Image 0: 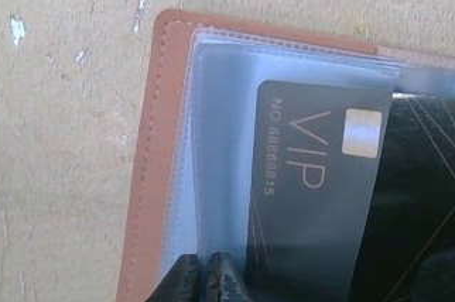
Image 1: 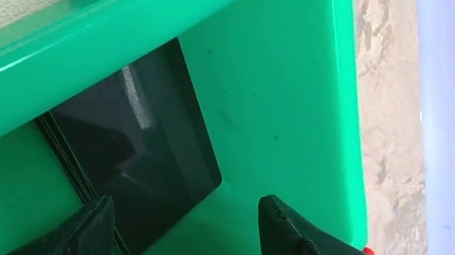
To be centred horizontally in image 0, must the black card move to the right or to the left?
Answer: Left.
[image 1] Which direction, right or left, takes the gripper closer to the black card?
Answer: Left.
